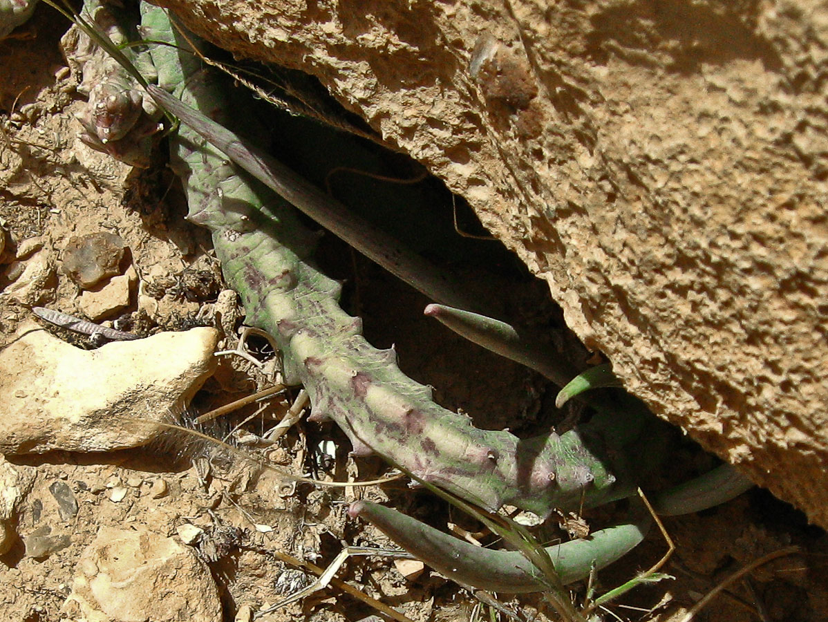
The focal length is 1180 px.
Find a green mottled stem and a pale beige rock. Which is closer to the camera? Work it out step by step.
Green mottled stem: pixel (371, 372), depth ≈ 23.1 cm
Pale beige rock: pixel (108, 296), depth ≈ 26.9 cm
Depths: 23.1 < 26.9
Answer: green mottled stem
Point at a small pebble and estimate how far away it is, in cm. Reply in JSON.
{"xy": [92, 258], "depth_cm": 27.1}
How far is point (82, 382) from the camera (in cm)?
25.2
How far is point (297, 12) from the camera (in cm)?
20.9
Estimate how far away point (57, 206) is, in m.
0.281
